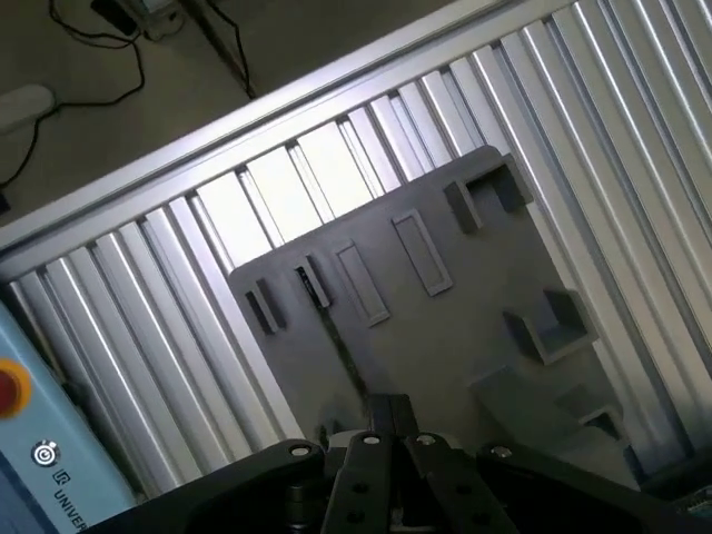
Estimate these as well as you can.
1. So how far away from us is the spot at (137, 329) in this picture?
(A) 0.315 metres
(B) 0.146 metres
A
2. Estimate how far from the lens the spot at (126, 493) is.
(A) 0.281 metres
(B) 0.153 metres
A
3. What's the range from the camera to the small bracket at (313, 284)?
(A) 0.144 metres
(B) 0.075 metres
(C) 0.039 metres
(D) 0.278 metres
D
